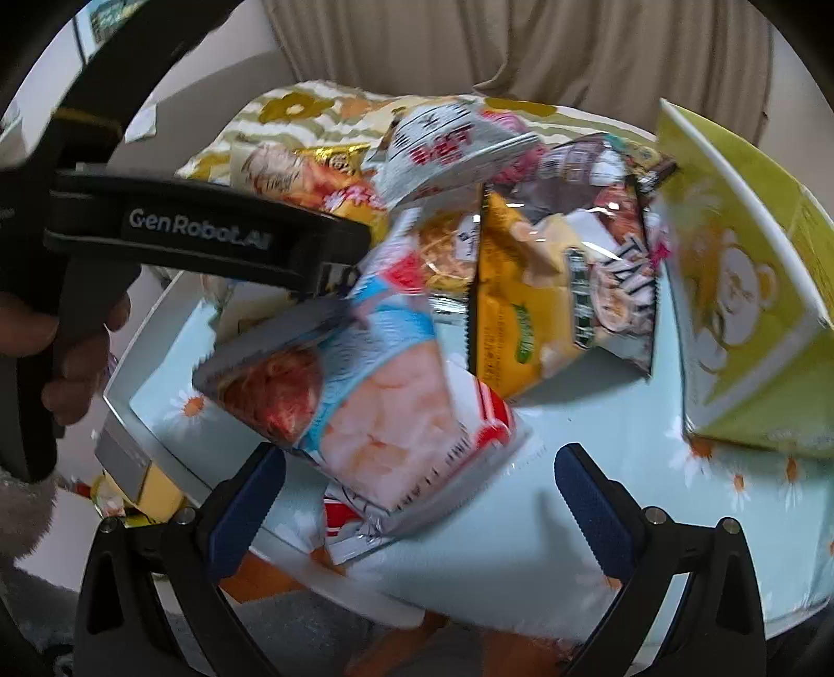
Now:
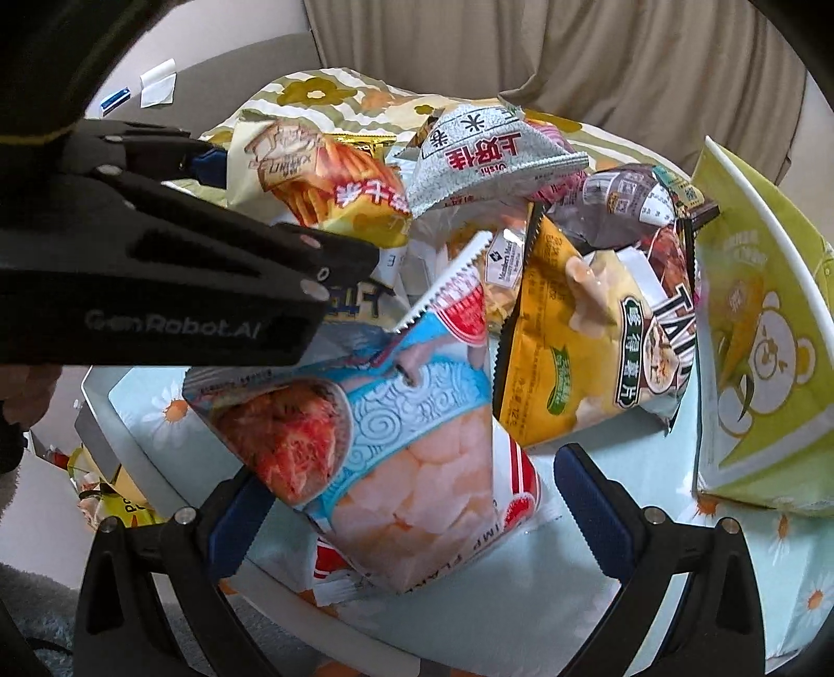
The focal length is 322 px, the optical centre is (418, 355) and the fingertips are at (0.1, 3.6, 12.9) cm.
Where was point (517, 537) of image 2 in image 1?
[504, 480]
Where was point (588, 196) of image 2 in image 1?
[545, 171]
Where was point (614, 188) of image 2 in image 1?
[567, 160]
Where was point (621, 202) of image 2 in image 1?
[574, 172]
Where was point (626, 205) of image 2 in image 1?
[578, 174]
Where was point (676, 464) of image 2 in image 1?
[662, 409]
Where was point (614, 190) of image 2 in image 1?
[567, 162]
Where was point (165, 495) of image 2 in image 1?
[186, 479]
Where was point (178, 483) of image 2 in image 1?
[199, 468]
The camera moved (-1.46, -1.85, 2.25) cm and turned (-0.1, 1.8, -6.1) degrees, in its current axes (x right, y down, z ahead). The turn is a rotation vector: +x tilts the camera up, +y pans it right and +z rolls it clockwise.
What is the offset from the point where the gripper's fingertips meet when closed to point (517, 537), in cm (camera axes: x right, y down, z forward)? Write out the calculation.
In image 1: (504, 480)
Lens distortion: too large to triangulate
Estimated depth ≈ 13.6 cm
Right of the camera ≈ 4.9 cm
Down from the camera ≈ 9.0 cm
From the fingertips = (right, down, depth) - fingertips = (4.9, 9.0, 13.6) - (0.1, 3.6, 12.9) = (4.8, 5.4, 0.7) cm
If I closed now, would that point be between the fingertips? no
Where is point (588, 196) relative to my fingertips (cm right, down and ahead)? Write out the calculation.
In image 1: (545, 171)
Lens distortion: too large to triangulate
Estimated depth ≈ 16.6 cm
Right of the camera ≈ 10.9 cm
Down from the camera ≈ -10.2 cm
From the fingertips = (right, down, depth) - fingertips = (10.9, -10.2, 16.6) - (0.1, 3.6, 12.9) = (10.8, -13.8, 3.7) cm
If I closed now, would that point be between the fingertips? no
